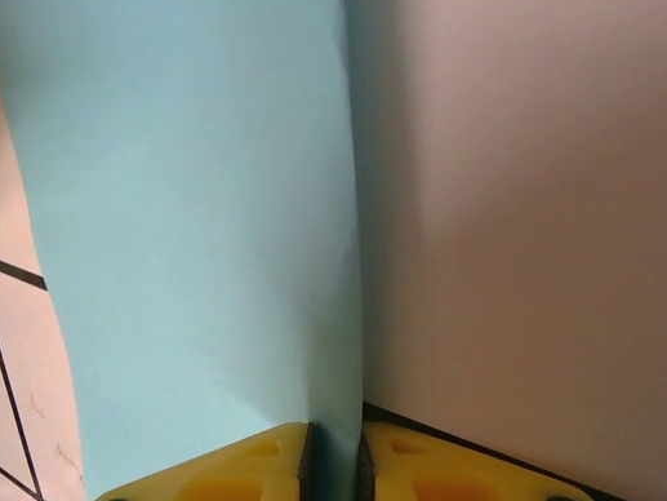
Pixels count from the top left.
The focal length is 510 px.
the spot at pixel 385,291 camera distance:
0.08 m
depth at the paper at 200,202:
0.09 m
the spot at pixel 151,371 z-depth:
0.11 m
distant one of the spot at pixel 410,310, the spot at pixel 75,385:
The spot at pixel 75,385
the spot at pixel 616,413 depth:
0.07 m
the spot at pixel 423,203 camera distance:
0.07 m
the spot at pixel 616,413 / the paper at 200,202 distance:
0.07 m
